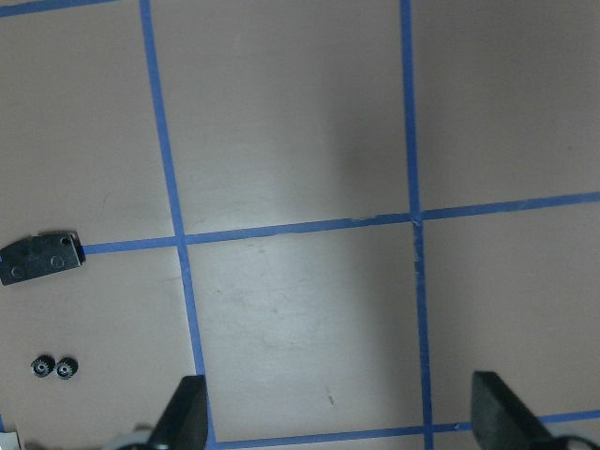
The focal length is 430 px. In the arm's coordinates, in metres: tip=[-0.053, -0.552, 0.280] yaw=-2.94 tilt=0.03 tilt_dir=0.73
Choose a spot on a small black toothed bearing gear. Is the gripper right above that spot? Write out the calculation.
Small black toothed bearing gear: pixel (42, 366)
Spot straight below the gripper: (324, 246)
Offset right in the picture: about -0.310 m
Offset up in the picture: about -0.130 m
Picture right, in the arm's axes = (cos(yaw), sin(yaw)) = (cos(-2.94), sin(-2.94)) = (-0.980, -0.200)
Picture up, in the arm's axes = (-sin(yaw), cos(yaw)) = (0.200, -0.980)
Move = offset right * picture right + offset up * picture up = -0.310 * (-0.980, -0.200) + (-0.130) * (0.200, -0.980) = (0.278, 0.189) m
Goal = tip + move = (-0.053, -0.552) + (0.278, 0.189) = (0.225, -0.363) m
Distance to move = sqrt(0.278^2 + 0.189^2) = 0.336 m
Lined up (within 0.02 m)? 0.336 >= 0.02, so no
